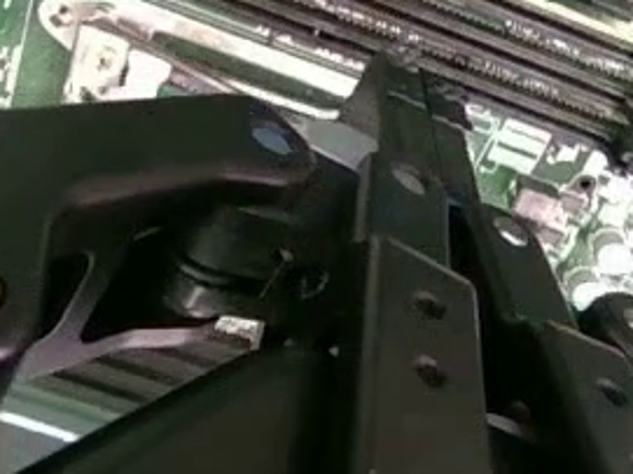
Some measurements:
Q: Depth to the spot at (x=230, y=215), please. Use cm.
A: 10.6cm
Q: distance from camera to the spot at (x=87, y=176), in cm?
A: 9.1cm
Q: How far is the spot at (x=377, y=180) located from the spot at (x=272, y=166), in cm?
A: 1.5cm
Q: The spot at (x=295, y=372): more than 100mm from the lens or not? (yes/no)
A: no
